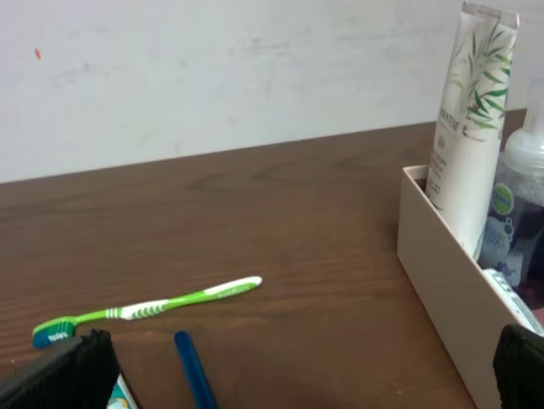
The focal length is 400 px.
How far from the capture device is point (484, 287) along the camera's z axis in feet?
0.683

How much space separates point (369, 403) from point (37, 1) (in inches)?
22.05

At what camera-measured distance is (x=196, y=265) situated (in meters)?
0.390

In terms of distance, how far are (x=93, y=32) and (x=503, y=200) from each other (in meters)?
0.507

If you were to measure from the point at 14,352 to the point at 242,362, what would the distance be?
7.21 inches

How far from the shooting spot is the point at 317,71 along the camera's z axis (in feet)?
1.882

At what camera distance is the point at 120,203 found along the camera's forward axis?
513 mm

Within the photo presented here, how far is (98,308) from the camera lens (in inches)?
13.99

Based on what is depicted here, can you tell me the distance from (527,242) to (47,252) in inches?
17.73

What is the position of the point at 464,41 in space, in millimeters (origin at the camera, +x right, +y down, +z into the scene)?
(125, -106, 252)

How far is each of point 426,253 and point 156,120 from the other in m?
0.433

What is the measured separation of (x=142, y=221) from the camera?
47.0 centimetres

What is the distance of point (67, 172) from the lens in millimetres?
606

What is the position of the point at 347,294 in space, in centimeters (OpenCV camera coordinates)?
(6.4, 7.6, 33.5)

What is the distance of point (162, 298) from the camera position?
0.357 metres

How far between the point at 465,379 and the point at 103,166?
21.44 inches

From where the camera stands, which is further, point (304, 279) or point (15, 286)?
point (15, 286)

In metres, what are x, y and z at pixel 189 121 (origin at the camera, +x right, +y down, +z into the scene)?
(-0.119, -0.120, 0.589)

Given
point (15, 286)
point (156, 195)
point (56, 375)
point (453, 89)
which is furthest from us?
point (156, 195)

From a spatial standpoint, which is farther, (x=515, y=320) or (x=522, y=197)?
(x=522, y=197)

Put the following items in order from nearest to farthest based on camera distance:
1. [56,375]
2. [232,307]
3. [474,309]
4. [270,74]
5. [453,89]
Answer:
[56,375] < [474,309] < [453,89] < [232,307] < [270,74]

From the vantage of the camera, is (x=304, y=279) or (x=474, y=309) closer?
(x=474, y=309)

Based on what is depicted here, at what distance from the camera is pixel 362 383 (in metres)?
0.264
